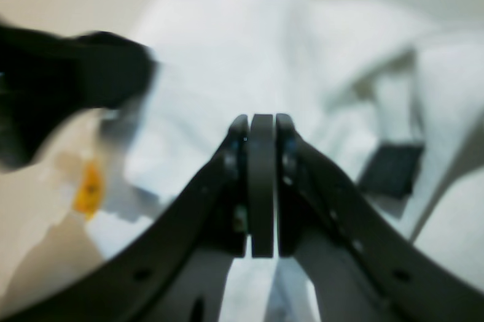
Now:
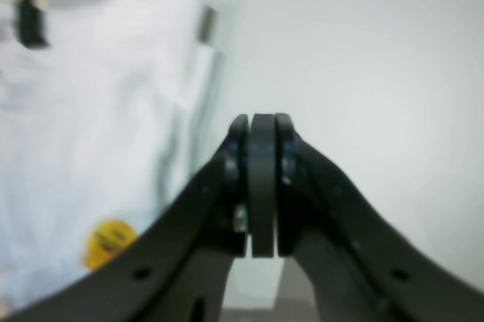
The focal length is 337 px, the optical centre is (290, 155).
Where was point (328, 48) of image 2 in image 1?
[396, 45]
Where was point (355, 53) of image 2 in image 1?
[422, 53]
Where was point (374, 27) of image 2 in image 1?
[447, 32]
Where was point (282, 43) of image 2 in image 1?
[350, 33]
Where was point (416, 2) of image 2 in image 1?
out of view
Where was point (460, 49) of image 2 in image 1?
out of view
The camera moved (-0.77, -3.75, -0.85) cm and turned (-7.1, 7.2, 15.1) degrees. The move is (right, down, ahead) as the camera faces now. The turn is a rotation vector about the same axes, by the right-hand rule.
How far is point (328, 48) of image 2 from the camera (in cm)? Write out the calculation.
Match in image 1: (396, 45)
Lens distortion: small
Corrected for the turn = (396, 45) rotated by (7.1, -7.2, -15.1) degrees = (318, -19)
Parallax in y = -19 - 48 = -67 px
Pixels from centre = -19 - 155 = -174 px
Depth = (focal length · move down - pixels from centre · move ahead) / parallax = (337 · (-3.75) - (-174) · (-0.85)) / (-67) = (-1263.75 - 147.9) / (-67) = -1411.65 / (-67) = 21.1 cm
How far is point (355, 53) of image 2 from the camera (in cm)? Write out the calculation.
Match in image 1: (422, 53)
Lens distortion: small
Corrected for the turn = (422, 53) rotated by (7.1, -7.2, -15.1) degrees = (345, -16)
Parallax in y = -16 - 53 = -69 px
Pixels from centre = -16 - 155 = -171 px
Depth = (focal length · move down - pixels from centre · move ahead) / parallax = (337 · (-3.75) - (-171) · (-0.85)) / (-69) = (-1263.75 - 145.35) / (-69) = -1409.1 / (-69) = 20.4 cm
